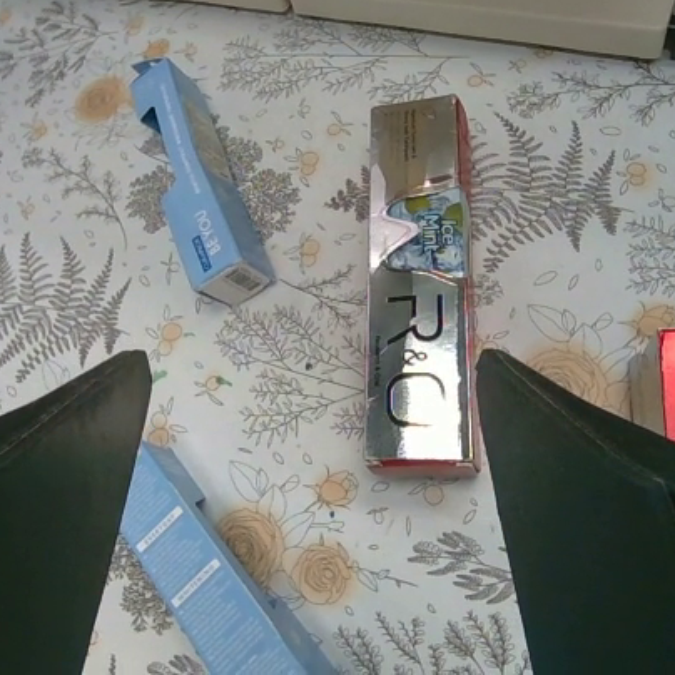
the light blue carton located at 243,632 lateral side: left
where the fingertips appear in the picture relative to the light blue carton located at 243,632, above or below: above
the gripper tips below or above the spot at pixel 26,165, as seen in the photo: below
